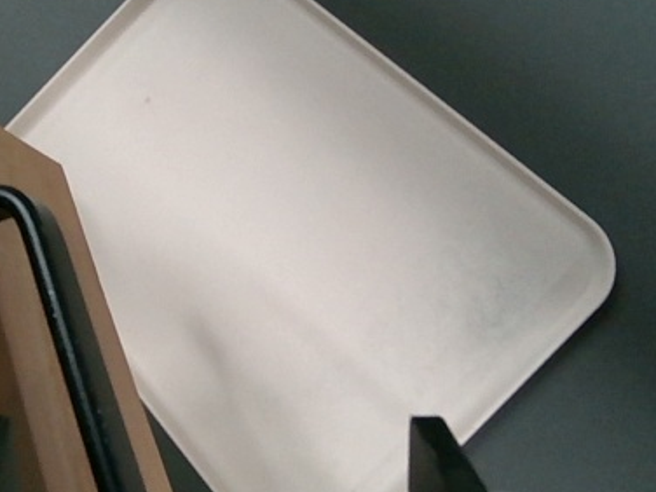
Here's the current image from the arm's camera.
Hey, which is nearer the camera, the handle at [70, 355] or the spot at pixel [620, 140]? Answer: the handle at [70, 355]
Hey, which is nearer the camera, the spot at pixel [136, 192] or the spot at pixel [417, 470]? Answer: the spot at pixel [417, 470]
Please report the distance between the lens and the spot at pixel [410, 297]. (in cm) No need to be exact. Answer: roughly 42 cm
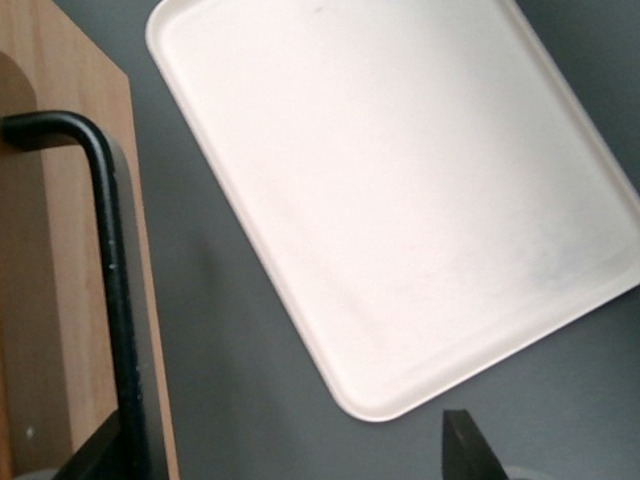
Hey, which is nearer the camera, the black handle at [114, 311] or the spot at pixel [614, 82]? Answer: the black handle at [114, 311]
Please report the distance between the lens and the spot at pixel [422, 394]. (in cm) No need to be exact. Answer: roughly 39 cm
